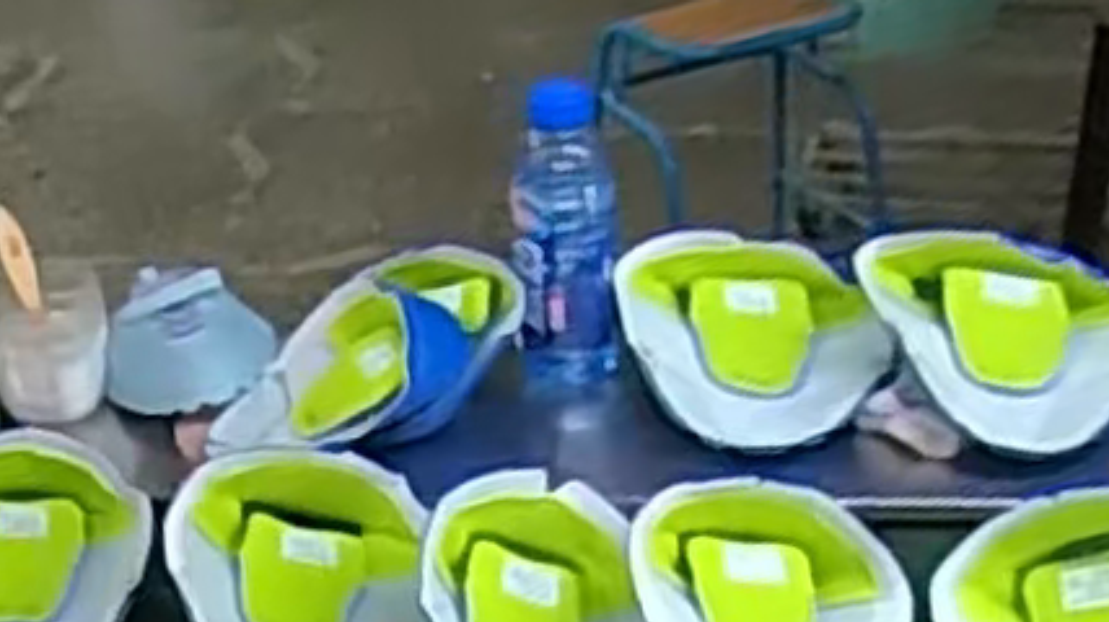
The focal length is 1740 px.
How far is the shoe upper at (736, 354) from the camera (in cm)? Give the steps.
Edge pixels: (624, 336), (894, 337)
True span ≈ 18.1 cm
Apparent span = √((894 - 624)² + (337 - 336)²) = 270 px
Distance = focal length × true span / apparent span = 1740 × 18.1 / 270 = 116.6 cm
